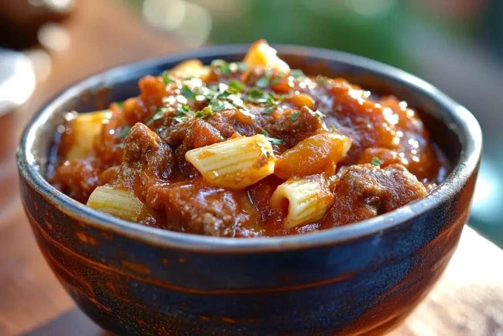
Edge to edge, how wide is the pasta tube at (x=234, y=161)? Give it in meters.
0.015 m wide.
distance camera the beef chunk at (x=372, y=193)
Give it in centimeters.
About 25.6 cm.
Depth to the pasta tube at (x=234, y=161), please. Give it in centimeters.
It's roughly 25.2 cm from the lens.
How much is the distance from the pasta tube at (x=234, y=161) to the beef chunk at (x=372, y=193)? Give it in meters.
They're about 0.042 m apart.
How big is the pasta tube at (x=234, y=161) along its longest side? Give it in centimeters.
2.6 cm, roughly.
